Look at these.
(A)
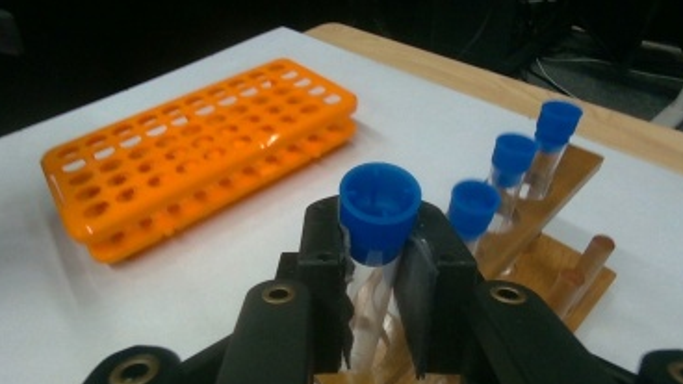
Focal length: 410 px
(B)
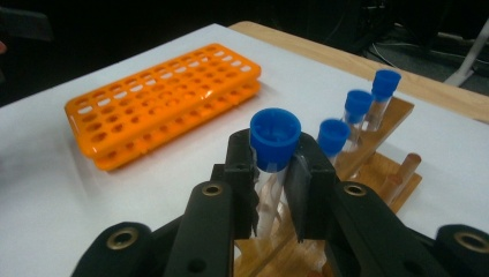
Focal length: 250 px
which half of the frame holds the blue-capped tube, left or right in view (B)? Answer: Right
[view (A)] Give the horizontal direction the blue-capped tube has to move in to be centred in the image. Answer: Left
